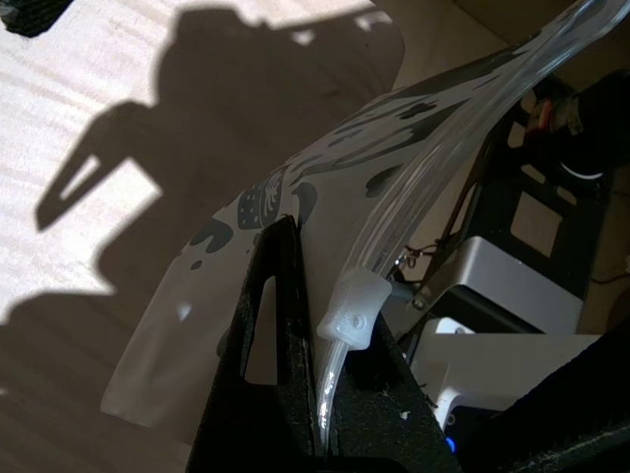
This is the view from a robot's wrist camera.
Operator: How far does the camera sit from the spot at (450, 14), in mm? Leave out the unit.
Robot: 1443
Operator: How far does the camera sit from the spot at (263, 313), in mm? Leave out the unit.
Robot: 98
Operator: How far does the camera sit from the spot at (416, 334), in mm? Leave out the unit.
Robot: 464
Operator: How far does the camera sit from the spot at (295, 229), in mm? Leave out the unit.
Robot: 116
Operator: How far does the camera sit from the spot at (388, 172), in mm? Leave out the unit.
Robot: 110
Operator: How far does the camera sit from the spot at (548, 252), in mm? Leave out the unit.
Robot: 525
